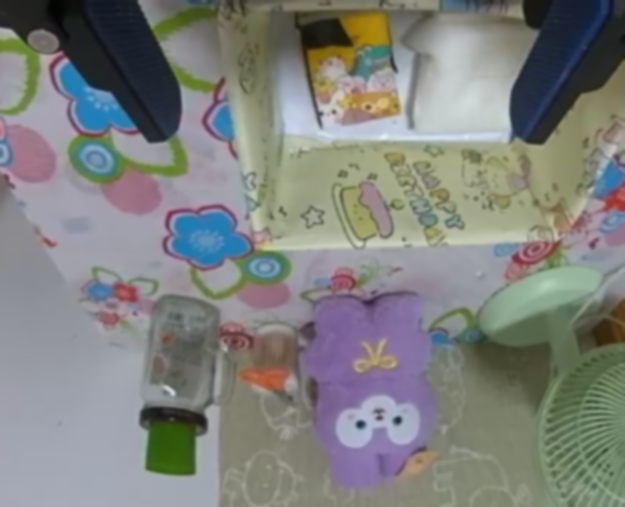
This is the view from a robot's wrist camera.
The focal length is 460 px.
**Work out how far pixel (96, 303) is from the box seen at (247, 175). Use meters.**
0.370

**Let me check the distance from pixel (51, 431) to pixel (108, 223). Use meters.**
0.345

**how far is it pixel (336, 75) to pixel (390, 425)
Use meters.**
0.364

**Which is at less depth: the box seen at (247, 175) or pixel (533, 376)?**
box seen at (247, 175)

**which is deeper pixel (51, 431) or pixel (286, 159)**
pixel (51, 431)

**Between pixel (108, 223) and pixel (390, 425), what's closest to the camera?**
pixel (108, 223)

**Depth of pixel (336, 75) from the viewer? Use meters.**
0.247

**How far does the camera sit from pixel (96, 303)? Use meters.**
0.500

